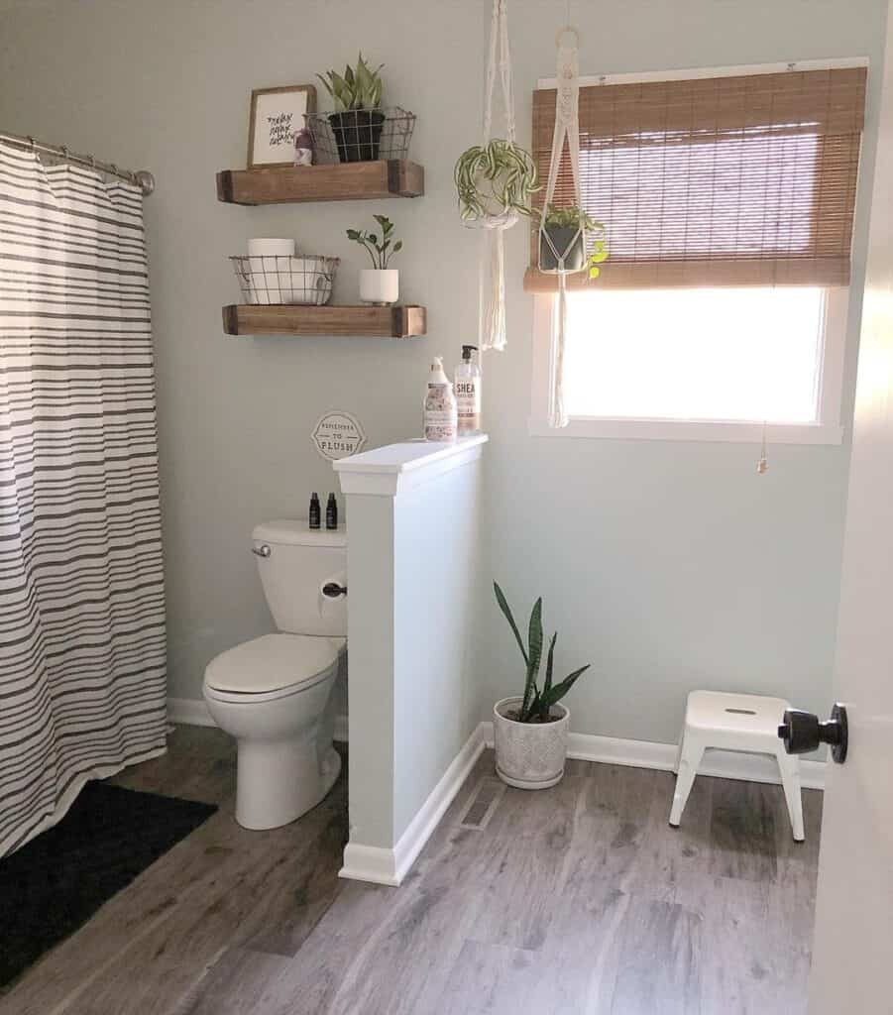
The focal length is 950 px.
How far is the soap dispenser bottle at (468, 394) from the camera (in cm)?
289.1
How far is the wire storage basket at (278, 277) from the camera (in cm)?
294.5
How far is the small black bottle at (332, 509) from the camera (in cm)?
304.3
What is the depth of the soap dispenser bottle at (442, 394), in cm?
270.3
